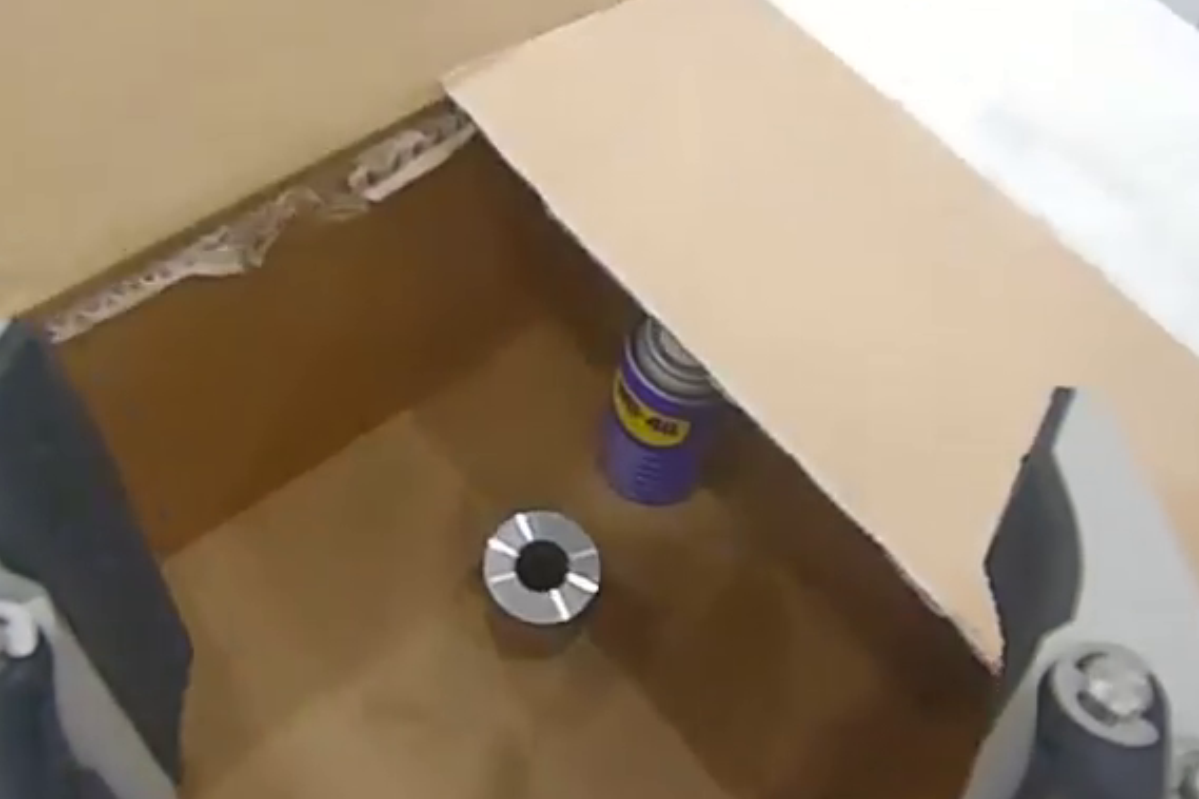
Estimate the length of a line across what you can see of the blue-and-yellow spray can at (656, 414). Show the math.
Actual span ≈ 3.7 cm
Edges: (611, 399), (713, 433)
Span in pixels = sqrt((713 - 611)^2 + (433 - 399)^2) = 108 px
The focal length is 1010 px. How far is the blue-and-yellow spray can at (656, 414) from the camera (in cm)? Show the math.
Depth = focal length * actual span / span in pixels = 1010 * 3.7 / 108 = 34.6 cm
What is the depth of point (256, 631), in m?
0.364
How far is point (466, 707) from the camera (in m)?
0.358
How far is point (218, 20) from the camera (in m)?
0.284
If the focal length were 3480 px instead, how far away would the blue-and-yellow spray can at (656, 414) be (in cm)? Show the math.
Depth = focal length * actual span / span in pixels = 3480 * 3.7 / 108 = 119.2 cm
